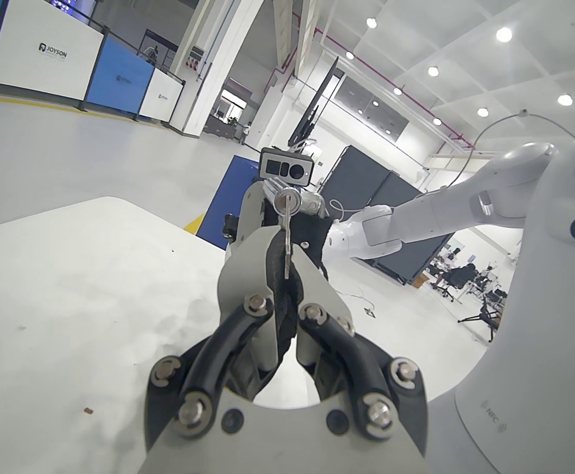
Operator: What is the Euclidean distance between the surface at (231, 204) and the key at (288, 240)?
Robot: 3.7 feet
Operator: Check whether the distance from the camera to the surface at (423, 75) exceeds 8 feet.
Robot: yes
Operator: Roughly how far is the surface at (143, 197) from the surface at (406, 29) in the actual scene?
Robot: 18.7 feet
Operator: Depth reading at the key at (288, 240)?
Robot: 0.4 feet
